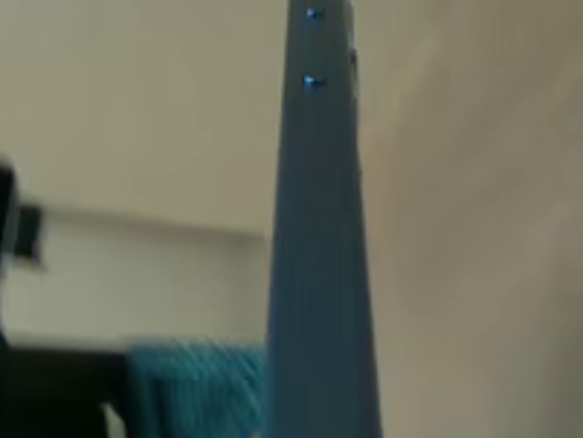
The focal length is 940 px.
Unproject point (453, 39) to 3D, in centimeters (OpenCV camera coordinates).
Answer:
(12.1, -13.3, 68.7)

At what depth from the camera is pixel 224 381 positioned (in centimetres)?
28.1

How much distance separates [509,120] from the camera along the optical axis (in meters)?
0.60

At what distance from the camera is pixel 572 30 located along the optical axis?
54.2 cm

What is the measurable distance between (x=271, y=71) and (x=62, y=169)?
0.887 ft

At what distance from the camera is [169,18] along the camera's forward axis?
2.422 ft

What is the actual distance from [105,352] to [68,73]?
1.765 feet

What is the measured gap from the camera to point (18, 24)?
2.456 feet

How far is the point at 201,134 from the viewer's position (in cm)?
89.4

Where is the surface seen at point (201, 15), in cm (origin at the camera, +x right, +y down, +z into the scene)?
(-6.9, -15.8, 73.4)

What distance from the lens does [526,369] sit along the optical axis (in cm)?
55.1

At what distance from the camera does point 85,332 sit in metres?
1.06

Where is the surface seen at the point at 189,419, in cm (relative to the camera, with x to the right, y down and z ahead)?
(-3.1, 6.1, 29.1)

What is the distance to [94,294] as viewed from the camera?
108.7 cm
